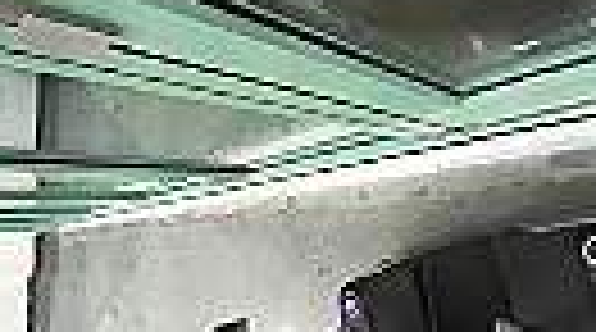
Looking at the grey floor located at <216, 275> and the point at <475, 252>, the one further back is the grey floor located at <216, 275>.
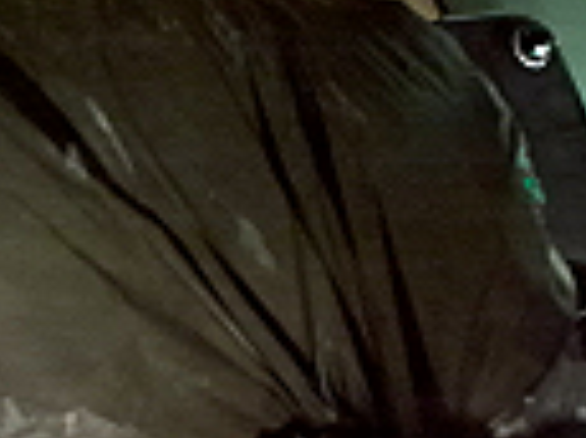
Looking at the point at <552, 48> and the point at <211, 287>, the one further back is the point at <552, 48>.
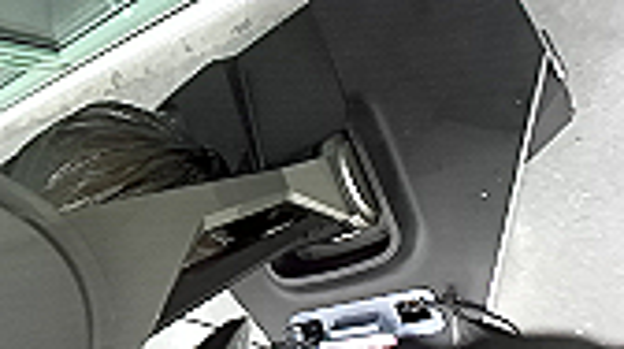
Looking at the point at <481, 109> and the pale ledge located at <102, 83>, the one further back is the pale ledge located at <102, 83>.
